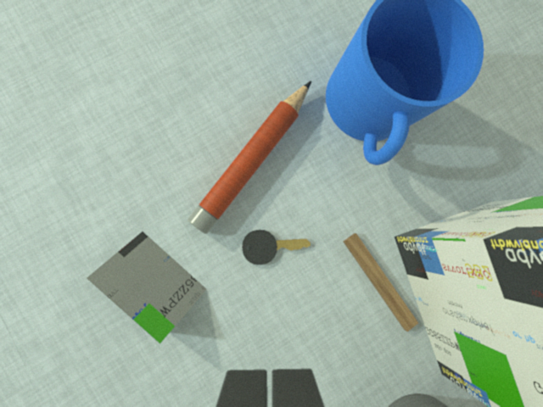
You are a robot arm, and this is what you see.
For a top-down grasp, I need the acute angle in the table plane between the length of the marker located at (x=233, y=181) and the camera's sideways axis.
approximately 53°
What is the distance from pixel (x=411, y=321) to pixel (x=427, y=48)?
approximately 20.5 centimetres
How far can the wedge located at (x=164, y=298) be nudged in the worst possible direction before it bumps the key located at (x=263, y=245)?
approximately 3.7 centimetres
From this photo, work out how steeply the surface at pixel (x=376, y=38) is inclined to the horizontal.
approximately 89°
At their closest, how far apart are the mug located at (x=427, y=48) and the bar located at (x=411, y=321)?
approximately 5.6 centimetres
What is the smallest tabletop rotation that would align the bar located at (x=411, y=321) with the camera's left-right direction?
approximately 55°
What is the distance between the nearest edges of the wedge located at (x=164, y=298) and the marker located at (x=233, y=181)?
approximately 2.9 centimetres
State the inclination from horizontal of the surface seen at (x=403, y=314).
approximately 0°
